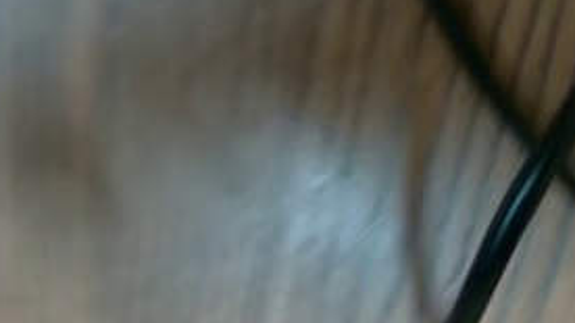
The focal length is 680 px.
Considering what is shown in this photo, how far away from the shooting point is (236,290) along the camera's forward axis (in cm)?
15.4

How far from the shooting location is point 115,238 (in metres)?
0.15

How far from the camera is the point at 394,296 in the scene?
15.4cm

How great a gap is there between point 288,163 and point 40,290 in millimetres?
63

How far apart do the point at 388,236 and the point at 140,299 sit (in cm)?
5.8

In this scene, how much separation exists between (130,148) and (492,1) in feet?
0.26

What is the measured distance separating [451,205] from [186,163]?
5.7 cm

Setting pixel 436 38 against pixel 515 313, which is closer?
pixel 436 38

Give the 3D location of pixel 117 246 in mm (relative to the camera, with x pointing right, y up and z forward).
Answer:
(-36, -19, 151)

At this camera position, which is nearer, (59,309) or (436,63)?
(436,63)

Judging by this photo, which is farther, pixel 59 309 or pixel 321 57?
pixel 59 309

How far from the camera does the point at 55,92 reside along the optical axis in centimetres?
13.9

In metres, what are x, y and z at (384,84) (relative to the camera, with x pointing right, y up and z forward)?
(0.020, 0.015, 0.136)

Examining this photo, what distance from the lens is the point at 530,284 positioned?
5.97 inches

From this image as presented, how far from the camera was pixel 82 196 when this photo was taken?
147mm

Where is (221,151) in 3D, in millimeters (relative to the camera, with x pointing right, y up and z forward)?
(-13, 2, 143)

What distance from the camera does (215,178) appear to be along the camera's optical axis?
14.5 centimetres

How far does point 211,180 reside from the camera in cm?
14.5

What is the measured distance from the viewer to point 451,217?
14.6cm

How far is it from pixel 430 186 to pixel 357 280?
0.03 m

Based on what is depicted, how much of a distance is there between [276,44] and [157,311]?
6.7 centimetres
